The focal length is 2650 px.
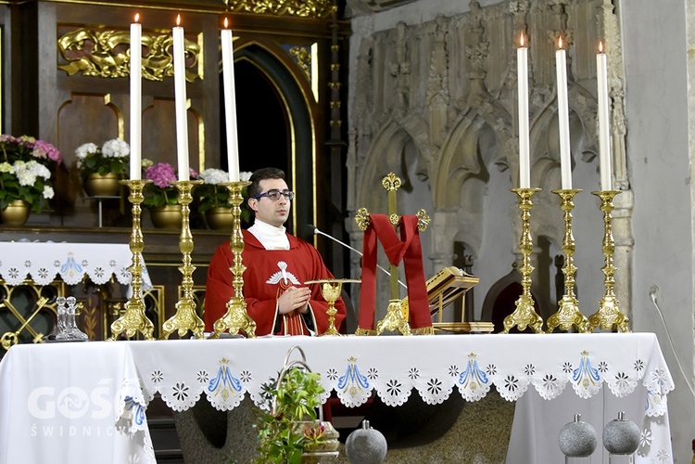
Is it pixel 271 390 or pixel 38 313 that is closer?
pixel 271 390

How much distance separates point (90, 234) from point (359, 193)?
14.8 feet

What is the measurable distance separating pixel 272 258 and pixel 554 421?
82.9 inches

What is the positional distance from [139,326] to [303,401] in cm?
135

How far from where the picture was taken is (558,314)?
1047 centimetres

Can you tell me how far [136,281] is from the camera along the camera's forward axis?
9242 millimetres

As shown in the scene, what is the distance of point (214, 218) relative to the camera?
19.7 m

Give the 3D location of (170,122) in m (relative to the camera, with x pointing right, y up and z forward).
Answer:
(-1.32, 0.82, 19.84)

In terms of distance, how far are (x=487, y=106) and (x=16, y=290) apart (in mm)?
4567

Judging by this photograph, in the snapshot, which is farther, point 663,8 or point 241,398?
point 663,8

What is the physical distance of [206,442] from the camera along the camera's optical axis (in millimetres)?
10422

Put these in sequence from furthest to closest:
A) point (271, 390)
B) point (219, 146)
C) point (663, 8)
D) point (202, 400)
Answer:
point (219, 146) > point (663, 8) > point (202, 400) > point (271, 390)

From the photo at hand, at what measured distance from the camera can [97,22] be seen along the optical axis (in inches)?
763

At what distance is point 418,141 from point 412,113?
0.95 feet

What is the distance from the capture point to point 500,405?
10.7 meters

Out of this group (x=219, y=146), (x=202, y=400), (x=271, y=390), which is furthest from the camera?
(x=219, y=146)

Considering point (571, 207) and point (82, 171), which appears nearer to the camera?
point (571, 207)

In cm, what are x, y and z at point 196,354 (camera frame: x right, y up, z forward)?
(-50, -40, 875)

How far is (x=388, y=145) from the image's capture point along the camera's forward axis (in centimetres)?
2208

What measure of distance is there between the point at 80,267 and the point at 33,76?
3.27 m

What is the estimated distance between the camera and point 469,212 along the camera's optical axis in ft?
69.1

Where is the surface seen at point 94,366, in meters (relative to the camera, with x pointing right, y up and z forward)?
(-0.83, -0.44, 8.66)

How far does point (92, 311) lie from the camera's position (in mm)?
17484
